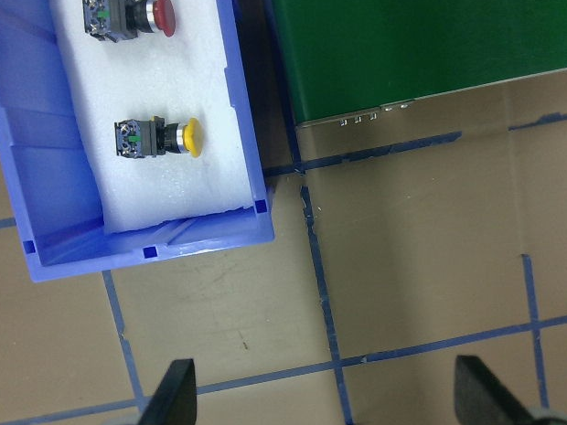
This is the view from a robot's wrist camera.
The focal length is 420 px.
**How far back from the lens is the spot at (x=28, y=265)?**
34.3 cm or so.

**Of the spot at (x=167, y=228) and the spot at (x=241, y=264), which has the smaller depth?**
The closer one is the spot at (x=167, y=228).

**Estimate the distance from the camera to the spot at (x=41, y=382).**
It's 50.6 cm away.

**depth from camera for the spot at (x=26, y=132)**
Close to 35.9 cm.

